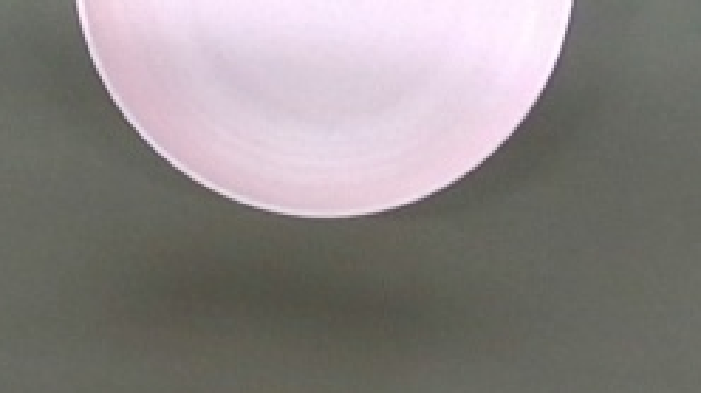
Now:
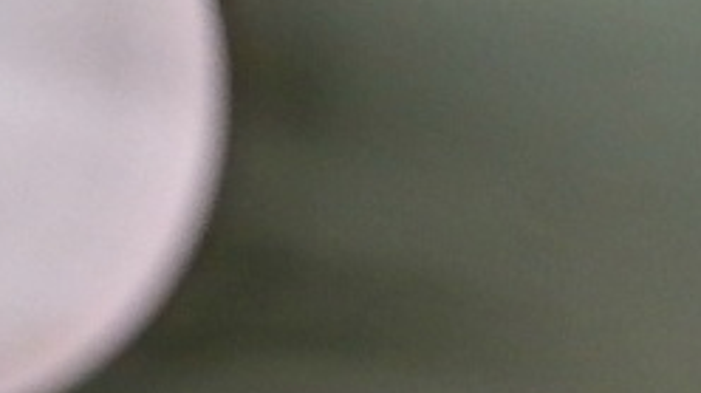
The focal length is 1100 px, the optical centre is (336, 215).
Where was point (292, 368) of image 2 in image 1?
[621, 154]
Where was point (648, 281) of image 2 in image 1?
out of view
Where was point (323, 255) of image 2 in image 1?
[637, 70]
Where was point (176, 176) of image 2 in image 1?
[548, 17]
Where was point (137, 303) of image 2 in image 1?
[527, 105]
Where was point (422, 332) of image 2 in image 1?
out of view
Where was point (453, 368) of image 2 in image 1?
out of view
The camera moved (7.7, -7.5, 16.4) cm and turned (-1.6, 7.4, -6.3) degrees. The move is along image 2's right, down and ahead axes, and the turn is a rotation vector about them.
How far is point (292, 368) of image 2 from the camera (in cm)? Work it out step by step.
In image 1: (621, 154)
Lens distortion: small
Corrected for the turn = (621, 154) rotated by (1.6, -7.4, 6.3) degrees = (481, 148)
Parallax in y = 148 - 368 = -220 px
Pixels from centre = 148 - 215 = -67 px
Depth = (focal length * move down - pixels from centre * move ahead) / parallax = (1100 * (-7.5) - (-67) * 16.4) / (-220) = (-8250 - (-1098.8)) / (-220) = -7151.2 / (-220) = 32.5 cm
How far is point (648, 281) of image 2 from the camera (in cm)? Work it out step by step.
In image 1: out of view, so can't triangulate
Estimated depth ≈ 32.1 cm
